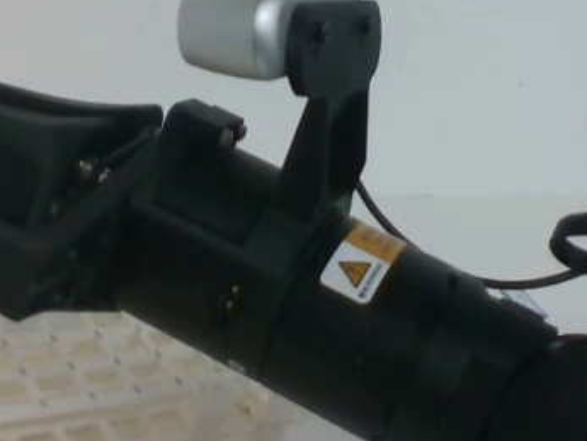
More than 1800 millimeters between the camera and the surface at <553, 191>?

no

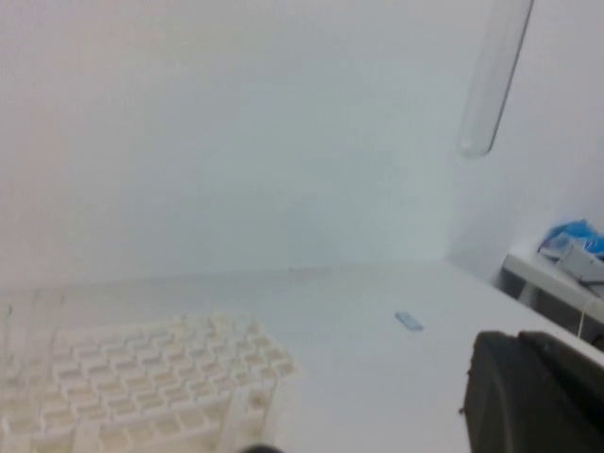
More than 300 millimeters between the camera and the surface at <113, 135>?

yes

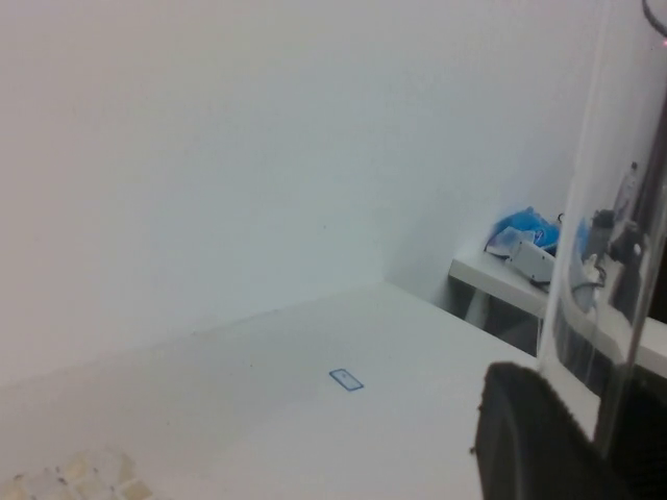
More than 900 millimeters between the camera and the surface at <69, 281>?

no

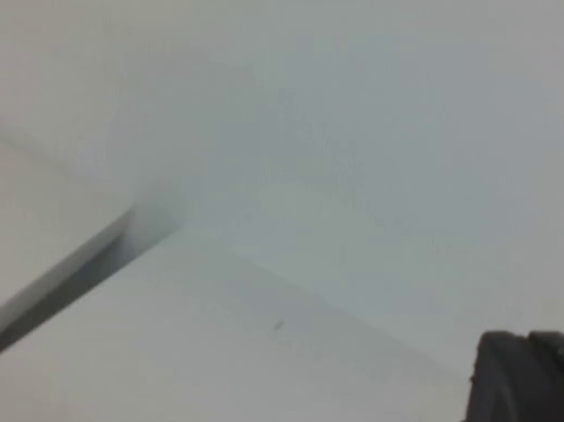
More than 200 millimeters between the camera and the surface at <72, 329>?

yes

